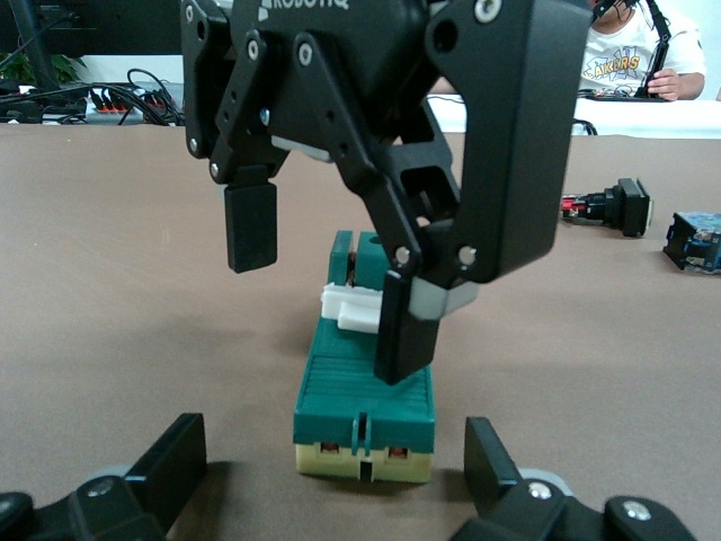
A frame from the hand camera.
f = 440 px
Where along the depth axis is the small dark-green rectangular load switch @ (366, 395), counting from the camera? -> 13.8 cm
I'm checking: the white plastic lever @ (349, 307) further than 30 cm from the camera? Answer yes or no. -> No
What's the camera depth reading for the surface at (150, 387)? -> 18.0 cm
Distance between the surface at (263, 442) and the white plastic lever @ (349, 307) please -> 5.9 cm
